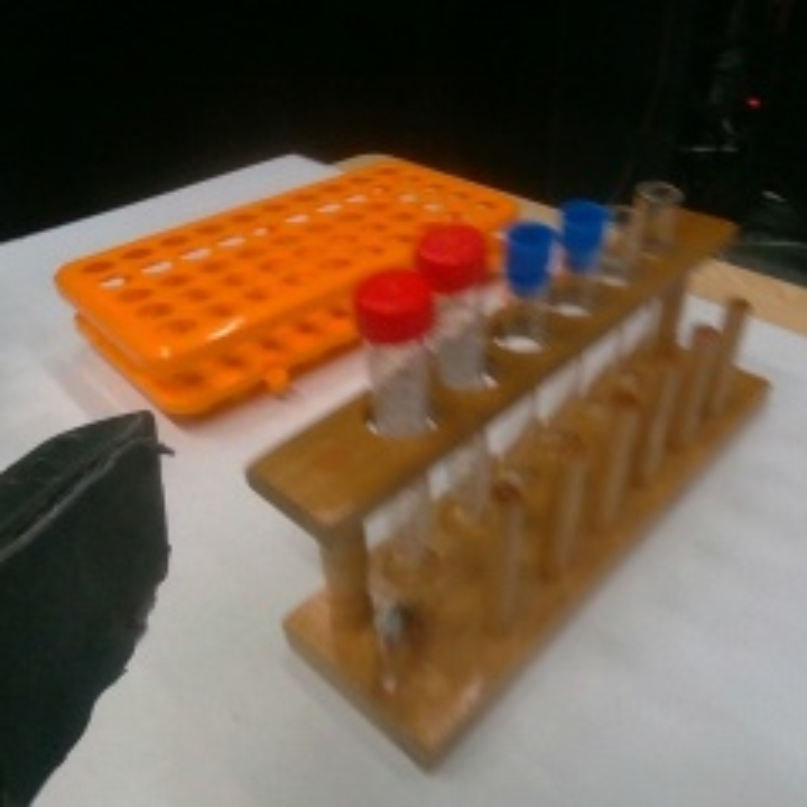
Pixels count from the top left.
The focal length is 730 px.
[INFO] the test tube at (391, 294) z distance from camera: 0.18 meters
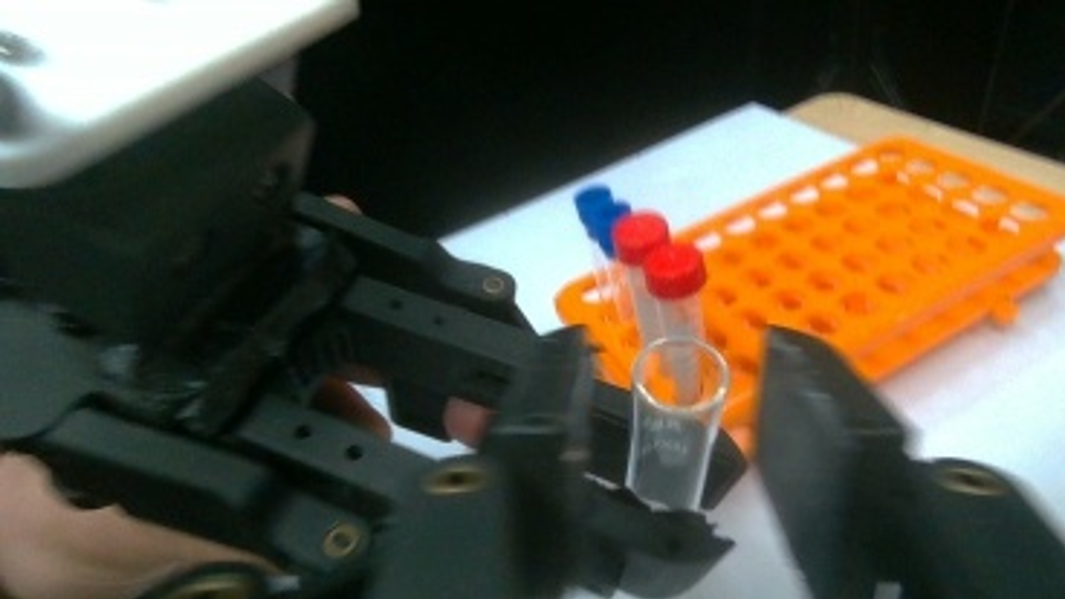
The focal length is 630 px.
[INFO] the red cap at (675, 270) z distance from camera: 0.21 meters
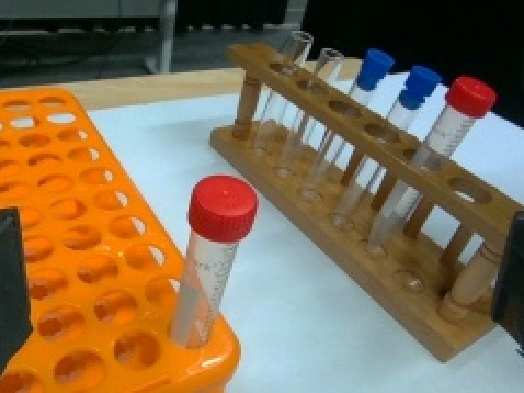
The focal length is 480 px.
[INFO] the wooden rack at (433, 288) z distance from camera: 0.29 meters
